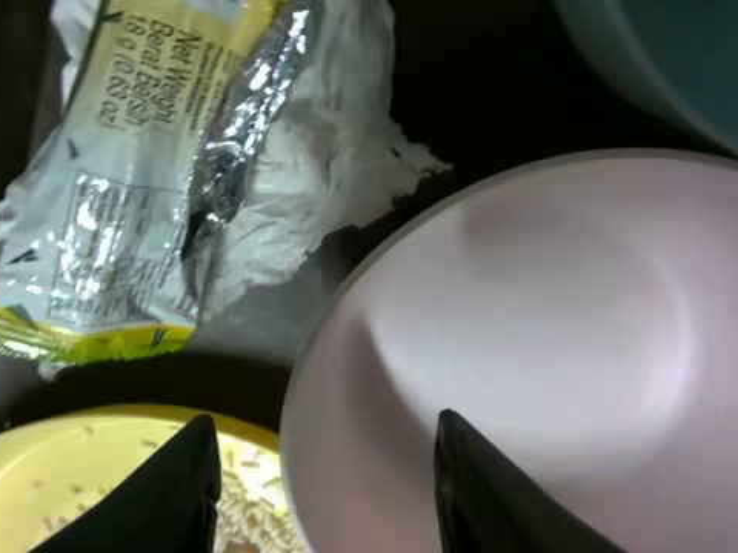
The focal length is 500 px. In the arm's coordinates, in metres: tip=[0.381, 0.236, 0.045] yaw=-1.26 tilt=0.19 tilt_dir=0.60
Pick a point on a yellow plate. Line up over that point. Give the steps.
Yellow plate: pixel (13, 492)
Going straight down, the gripper lands at: (321, 402)
Error right in the image: about -0.104 m
Error up in the image: about -0.054 m
Image right, in the arm's axes = (cos(yaw), sin(yaw)) = (cos(-1.26), sin(-1.26)) = (0.306, -0.952)
Image up, in the arm's axes = (-sin(yaw), cos(yaw)) = (0.952, 0.306)
Move = error right * image right + error up * image up = -0.104 * (0.306, -0.952) + (-0.054) * (0.952, 0.306) = (-0.083, 0.082) m
New position = tip + move = (0.381, 0.236) + (-0.083, 0.082) = (0.298, 0.318) m
Distance to move = sqrt((-0.083)^2 + 0.082^2) = 0.117 m
Lined up before moving (within 0.02 m)? 0.117 >= 0.02, so no
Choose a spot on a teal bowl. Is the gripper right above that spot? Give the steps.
Teal bowl: pixel (706, 62)
Going straight down, the gripper lands at: (321, 402)
Error right in the image: about 0.090 m
Error up in the image: about 0.077 m
Image right, in the arm's axes = (cos(yaw), sin(yaw)) = (cos(-1.26), sin(-1.26)) = (0.306, -0.952)
Image up, in the arm's axes = (-sin(yaw), cos(yaw)) = (0.952, 0.306)
Move = error right * image right + error up * image up = 0.090 * (0.306, -0.952) + 0.077 * (0.952, 0.306) = (0.101, -0.062) m
New position = tip + move = (0.381, 0.236) + (0.101, -0.062) = (0.482, 0.174) m
Distance to move = sqrt(0.101^2 + (-0.062)^2) = 0.119 m
Lined up (within 0.02 m)? 0.119 >= 0.02, so no
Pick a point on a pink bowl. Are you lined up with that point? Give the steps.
Pink bowl: pixel (552, 338)
Going straight down, the gripper lands at: (321, 402)
Error right in the image: about 0.064 m
Error up in the image: about 0.005 m
Image right, in the arm's axes = (cos(yaw), sin(yaw)) = (cos(-1.26), sin(-1.26)) = (0.306, -0.952)
Image up, in the arm's axes = (-sin(yaw), cos(yaw)) = (0.952, 0.306)
Move = error right * image right + error up * image up = 0.064 * (0.306, -0.952) + 0.005 * (0.952, 0.306) = (0.024, -0.059) m
New position = tip + move = (0.381, 0.236) + (0.024, -0.059) = (0.405, 0.177) m
Distance to move = sqrt(0.024^2 + (-0.059)^2) = 0.064 m
Lined up (within 0.02 m)? 0.064 >= 0.02, so no
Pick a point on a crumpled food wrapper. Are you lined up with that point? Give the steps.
Crumpled food wrapper: pixel (169, 183)
Going straight down, the gripper lands at: (321, 402)
Error right in the image: about -0.033 m
Error up in the image: about 0.050 m
Image right, in the arm's axes = (cos(yaw), sin(yaw)) = (cos(-1.26), sin(-1.26)) = (0.306, -0.952)
Image up, in the arm's axes = (-sin(yaw), cos(yaw)) = (0.952, 0.306)
Move = error right * image right + error up * image up = -0.033 * (0.306, -0.952) + 0.050 * (0.952, 0.306) = (0.038, 0.047) m
New position = tip + move = (0.381, 0.236) + (0.038, 0.047) = (0.419, 0.283) m
Distance to move = sqrt(0.038^2 + 0.047^2) = 0.060 m
Lined up (within 0.02 m)? 0.060 >= 0.02, so no
